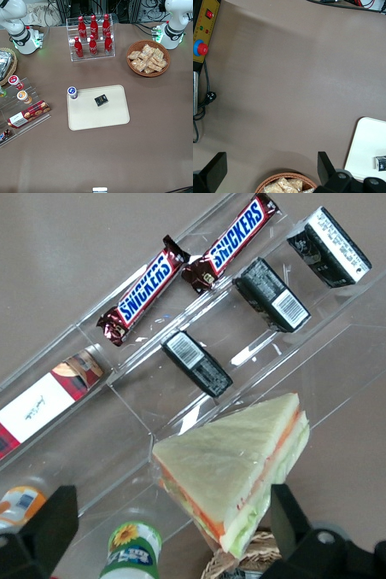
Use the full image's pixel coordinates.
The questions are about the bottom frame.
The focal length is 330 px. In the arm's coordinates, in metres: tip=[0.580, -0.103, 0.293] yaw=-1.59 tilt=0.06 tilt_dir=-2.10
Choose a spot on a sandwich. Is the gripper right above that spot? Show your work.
Sandwich: pixel (236, 468)
Going straight down, the gripper lands at: (180, 380)
Error right in the picture: about 0.042 m
Error up in the picture: about -0.027 m
Picture right, in the arm's axes = (cos(yaw), sin(yaw)) = (cos(-1.59), sin(-1.59)) = (-0.019, -1.000)
Picture up, in the arm's axes = (-sin(yaw), cos(yaw)) = (1.000, -0.019)
Move = error right * picture right + error up * picture up = 0.042 * (-0.019, -1.000) + (-0.027) * (1.000, -0.019) = (-0.028, -0.041) m
New position = tip + move = (0.580, -0.103) + (-0.028, -0.041) = (0.552, -0.144) m
Distance to move = sqrt((-0.028)^2 + (-0.041)^2) = 0.050 m
Lined up (within 0.02 m)? 0.050 >= 0.02, so no
